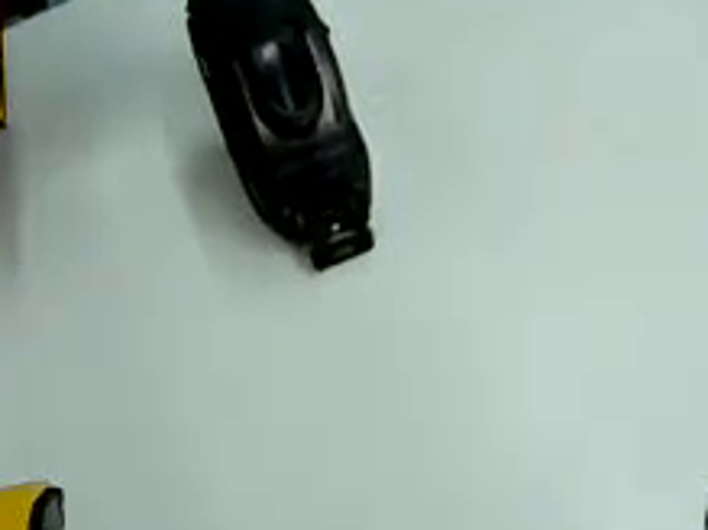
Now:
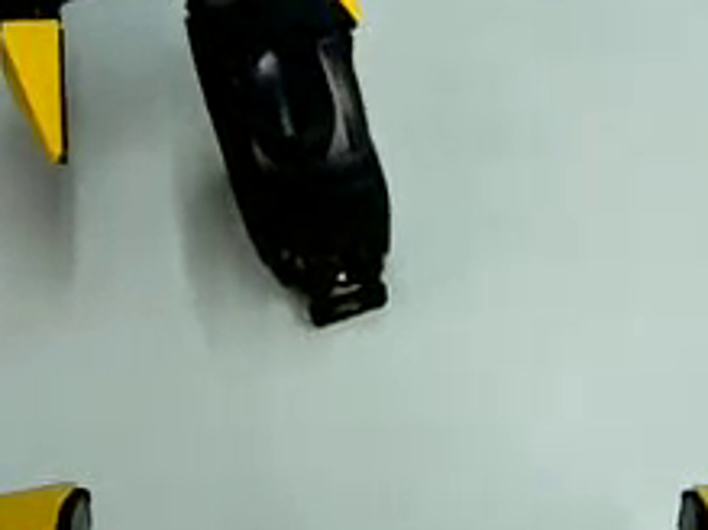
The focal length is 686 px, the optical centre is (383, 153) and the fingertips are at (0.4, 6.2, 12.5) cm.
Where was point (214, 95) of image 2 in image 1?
[213, 78]
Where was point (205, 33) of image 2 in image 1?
[203, 29]
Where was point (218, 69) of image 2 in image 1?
[217, 57]
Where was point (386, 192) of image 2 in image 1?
[366, 156]
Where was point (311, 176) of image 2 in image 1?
[305, 145]
